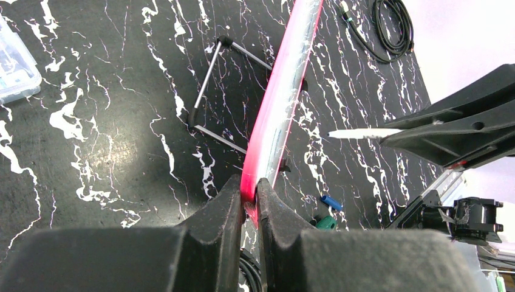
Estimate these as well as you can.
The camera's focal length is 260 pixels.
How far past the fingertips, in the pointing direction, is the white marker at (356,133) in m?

approx. 0.101m

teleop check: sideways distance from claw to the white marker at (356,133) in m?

right: 0.108m

